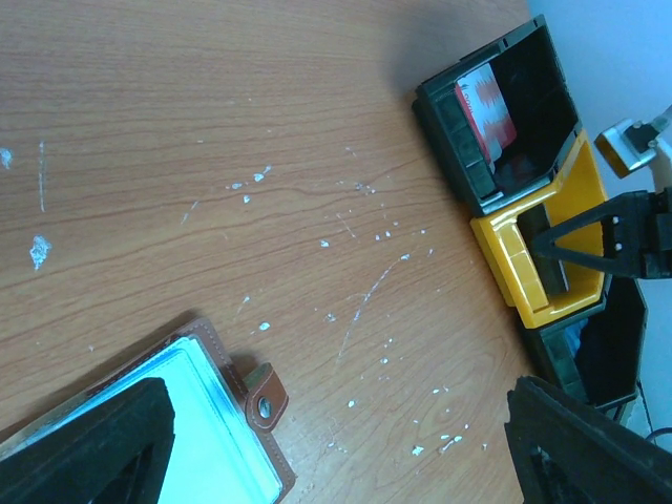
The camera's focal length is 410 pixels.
the spot at column 332, row 395 camera depth (mm):
247
viewer distance to the spot at column 120, row 258 (mm):
181
estimated depth of the spot at column 520, row 106 (mm):
442
the spot at column 216, row 290 camera depth (mm):
209
the spot at column 618, row 353 distance from lens (mm):
441
front-most of the spot at column 331, row 285, the spot at column 113, row 391:
spot at column 113, row 391
distance from the spot at column 216, row 290 to the spot at column 120, row 258 (mm):
48
